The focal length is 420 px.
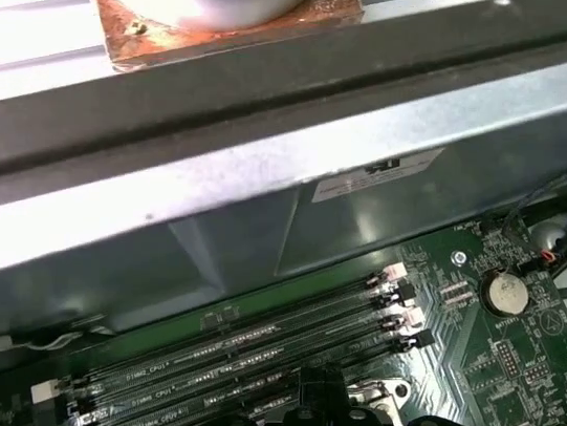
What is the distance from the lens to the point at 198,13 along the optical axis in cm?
23.9

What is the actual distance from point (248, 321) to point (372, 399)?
0.06 meters

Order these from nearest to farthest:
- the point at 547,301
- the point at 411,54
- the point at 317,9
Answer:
the point at 411,54, the point at 547,301, the point at 317,9

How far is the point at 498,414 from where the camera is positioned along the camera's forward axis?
181mm

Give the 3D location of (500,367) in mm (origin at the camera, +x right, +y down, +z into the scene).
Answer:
(102, 72, 188)

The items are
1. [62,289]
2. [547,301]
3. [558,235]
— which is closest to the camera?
[62,289]

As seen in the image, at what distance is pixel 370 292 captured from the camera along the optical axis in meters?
0.19

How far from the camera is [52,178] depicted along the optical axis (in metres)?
0.04

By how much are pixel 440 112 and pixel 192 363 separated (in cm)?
15.9

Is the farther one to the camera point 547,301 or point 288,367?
point 547,301

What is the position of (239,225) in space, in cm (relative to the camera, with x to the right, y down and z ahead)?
(-1.0, 0.3, 9.7)

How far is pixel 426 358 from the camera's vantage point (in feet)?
0.61

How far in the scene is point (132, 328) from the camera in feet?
0.59

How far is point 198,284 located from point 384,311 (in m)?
0.09

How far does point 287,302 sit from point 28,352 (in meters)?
0.10

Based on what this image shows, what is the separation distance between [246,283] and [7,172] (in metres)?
0.13

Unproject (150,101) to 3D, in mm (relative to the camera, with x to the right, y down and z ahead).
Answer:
(-15, -13, 47)

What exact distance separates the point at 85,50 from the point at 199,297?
17.1 centimetres

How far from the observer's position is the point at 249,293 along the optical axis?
7.46 inches

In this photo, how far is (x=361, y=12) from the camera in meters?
0.26

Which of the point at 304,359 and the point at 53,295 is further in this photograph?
the point at 304,359

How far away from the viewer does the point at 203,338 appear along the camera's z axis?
7.12 inches
